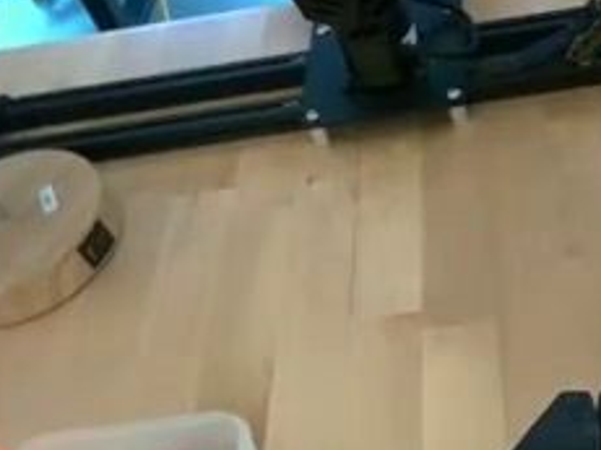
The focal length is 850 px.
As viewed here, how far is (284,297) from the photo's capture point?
0.571m

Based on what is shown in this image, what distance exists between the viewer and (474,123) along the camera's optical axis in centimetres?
63.0

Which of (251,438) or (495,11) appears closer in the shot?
(251,438)

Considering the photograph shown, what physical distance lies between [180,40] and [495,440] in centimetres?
48.5

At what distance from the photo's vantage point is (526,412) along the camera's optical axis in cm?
45.6

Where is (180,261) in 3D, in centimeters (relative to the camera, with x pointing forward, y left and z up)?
(62.7, 7.9, -2.7)

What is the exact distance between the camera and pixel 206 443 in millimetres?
507

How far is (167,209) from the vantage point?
0.668 meters

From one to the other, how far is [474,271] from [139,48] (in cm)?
40.6

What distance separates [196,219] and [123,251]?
0.055 metres

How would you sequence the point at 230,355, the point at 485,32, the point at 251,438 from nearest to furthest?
the point at 251,438
the point at 230,355
the point at 485,32

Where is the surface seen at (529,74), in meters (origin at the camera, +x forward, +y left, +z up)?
(0.624, -0.171, 0.115)

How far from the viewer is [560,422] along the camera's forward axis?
0.292 ft

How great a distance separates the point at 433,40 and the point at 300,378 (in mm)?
279

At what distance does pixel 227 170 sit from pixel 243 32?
0.158 metres

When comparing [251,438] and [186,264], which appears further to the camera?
[186,264]

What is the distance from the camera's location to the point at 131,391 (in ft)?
1.835

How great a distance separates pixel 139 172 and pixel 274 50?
14.9cm

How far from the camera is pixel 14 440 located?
564mm

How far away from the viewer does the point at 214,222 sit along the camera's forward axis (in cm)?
64.2

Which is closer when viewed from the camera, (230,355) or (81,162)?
(230,355)

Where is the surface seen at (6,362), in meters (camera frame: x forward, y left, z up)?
(0.612, 0.186, -0.093)

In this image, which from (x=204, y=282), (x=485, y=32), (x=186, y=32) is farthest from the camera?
(x=186, y=32)
